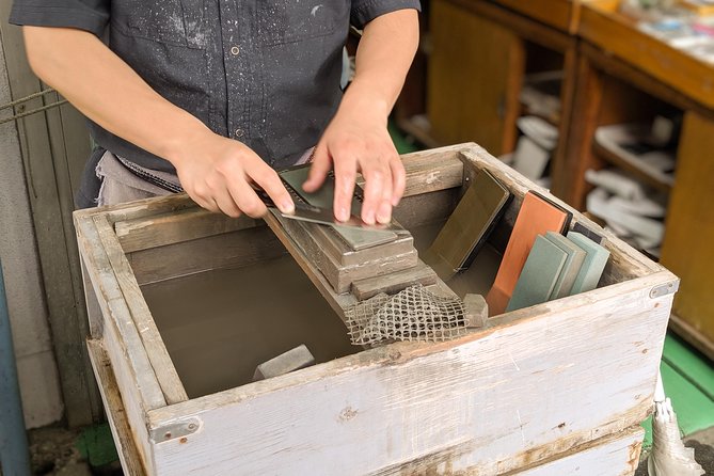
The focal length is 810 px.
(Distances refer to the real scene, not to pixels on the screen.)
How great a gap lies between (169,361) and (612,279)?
0.55 meters

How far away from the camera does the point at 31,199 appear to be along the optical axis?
1.65 m

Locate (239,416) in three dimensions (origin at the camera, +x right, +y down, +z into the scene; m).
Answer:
(-0.11, 0.17, 0.79)

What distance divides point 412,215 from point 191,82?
396 millimetres

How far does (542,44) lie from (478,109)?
0.48m

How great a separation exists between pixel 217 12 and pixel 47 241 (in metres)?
0.78

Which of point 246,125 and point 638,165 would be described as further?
point 638,165

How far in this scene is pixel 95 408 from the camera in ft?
6.37

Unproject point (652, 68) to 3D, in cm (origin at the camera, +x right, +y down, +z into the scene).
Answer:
(81, -46, 222)

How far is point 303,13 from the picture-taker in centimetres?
122

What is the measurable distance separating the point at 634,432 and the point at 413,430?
334mm

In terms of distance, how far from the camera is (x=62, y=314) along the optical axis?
181 cm

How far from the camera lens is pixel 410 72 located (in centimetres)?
356

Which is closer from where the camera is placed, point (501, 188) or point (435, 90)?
point (501, 188)

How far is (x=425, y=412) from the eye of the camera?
897 mm

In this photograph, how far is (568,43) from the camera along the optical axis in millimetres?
2516

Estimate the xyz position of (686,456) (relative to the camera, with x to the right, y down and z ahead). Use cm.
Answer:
(46, 30, 112)

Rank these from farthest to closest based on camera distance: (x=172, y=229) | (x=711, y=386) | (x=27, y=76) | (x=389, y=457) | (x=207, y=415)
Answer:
(x=711, y=386) → (x=27, y=76) → (x=172, y=229) → (x=389, y=457) → (x=207, y=415)

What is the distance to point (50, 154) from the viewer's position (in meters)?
1.62

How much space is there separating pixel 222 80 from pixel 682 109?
1668 mm

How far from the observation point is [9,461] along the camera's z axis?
1.64m

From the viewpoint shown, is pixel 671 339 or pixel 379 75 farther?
pixel 671 339

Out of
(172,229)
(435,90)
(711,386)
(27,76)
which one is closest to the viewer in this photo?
(172,229)
